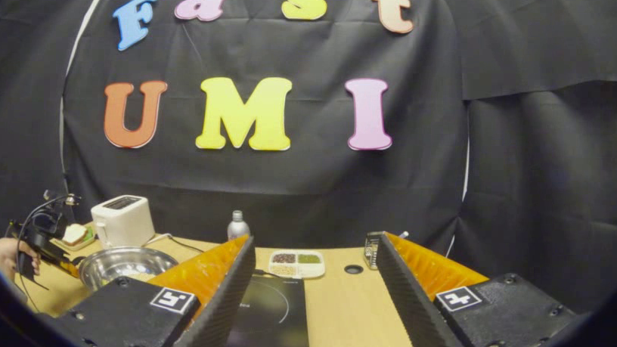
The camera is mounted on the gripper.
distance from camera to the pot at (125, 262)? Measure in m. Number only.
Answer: 0.505
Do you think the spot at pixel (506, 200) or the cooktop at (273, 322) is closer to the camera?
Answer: cooktop at (273, 322)
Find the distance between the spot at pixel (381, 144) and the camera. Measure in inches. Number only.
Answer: 34.2
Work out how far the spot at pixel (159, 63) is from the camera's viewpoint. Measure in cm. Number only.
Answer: 80.6
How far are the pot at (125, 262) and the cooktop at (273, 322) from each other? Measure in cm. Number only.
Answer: 46.8
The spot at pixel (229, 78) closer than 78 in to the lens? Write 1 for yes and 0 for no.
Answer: 1
